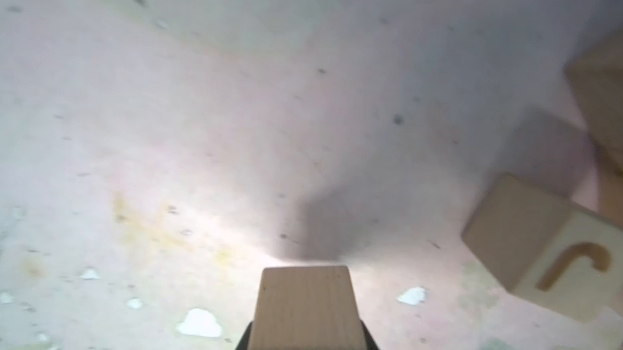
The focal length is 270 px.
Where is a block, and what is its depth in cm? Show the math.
Position in the image: (560, 257)
Endpoints: (528, 301), (579, 206)
Size in pixels = sqrt((579 - 528)**2 + (301 - 206)**2) = 108 px
Actual size ~ 3.1 cm
Depth = focal length * actual size / size in pixels = 270 * 3.1 / 108 = 7.8 cm
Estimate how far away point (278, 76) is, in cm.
9.4
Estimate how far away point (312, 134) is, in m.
0.100
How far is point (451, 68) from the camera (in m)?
0.091
